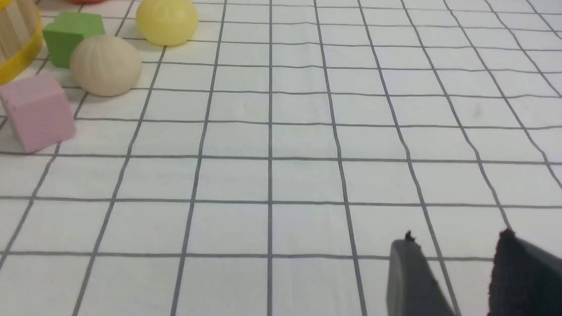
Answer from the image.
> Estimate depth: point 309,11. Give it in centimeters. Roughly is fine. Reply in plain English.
From the viewpoint of this photo, point 309,11 is 48 centimeters away.
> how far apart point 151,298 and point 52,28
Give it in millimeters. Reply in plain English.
The segment joining point 151,298 and point 52,28 has a length of 247 millimeters.
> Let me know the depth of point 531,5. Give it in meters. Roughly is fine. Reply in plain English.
From the viewpoint of this photo, point 531,5 is 0.50 meters away.
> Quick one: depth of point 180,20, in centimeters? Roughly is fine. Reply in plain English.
Measured from the camera, point 180,20 is 40 centimeters away.
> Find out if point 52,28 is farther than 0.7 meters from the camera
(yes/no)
No
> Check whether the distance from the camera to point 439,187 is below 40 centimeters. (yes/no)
Yes
